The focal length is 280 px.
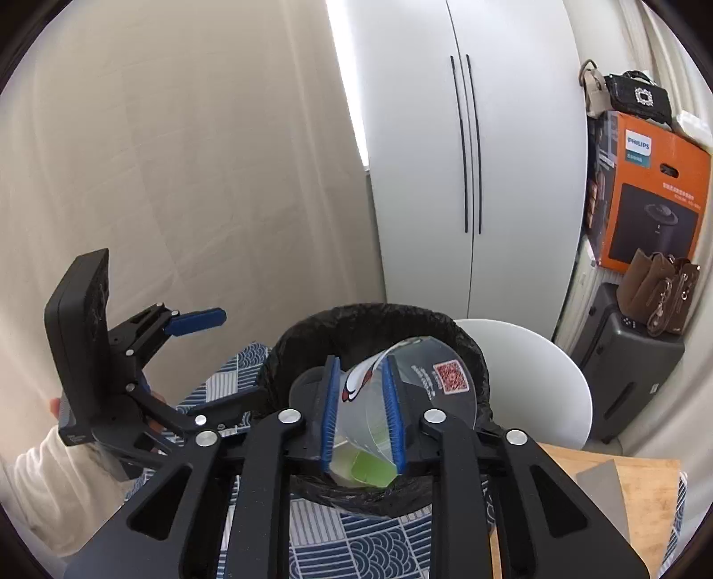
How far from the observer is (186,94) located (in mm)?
472

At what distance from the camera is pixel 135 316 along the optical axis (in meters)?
0.188

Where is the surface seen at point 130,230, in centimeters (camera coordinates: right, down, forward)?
(-53.3, -15.6, 47.3)

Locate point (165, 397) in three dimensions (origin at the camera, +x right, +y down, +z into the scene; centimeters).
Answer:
(-54.4, 28.9, 60.7)

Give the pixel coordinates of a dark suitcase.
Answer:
(624, 360)

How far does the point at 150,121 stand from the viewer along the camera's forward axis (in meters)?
0.426

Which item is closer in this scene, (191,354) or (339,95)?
(191,354)

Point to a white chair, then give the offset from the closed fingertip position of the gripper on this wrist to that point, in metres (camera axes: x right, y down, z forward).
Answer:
(534,369), offset (0.303, 0.088, 0.252)

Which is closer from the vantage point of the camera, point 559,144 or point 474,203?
point 559,144

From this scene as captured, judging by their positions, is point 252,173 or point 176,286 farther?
point 252,173

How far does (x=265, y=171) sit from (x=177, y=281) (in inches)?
17.07

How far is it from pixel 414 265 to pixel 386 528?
128.0 centimetres

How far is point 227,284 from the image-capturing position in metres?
0.754

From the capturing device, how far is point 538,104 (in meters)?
0.655

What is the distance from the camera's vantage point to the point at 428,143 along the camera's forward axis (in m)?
1.005

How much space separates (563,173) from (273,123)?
3.546 ft

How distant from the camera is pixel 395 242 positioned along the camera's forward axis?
1408 millimetres

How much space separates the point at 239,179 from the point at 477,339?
2.441 ft

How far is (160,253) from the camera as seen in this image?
0.557 metres
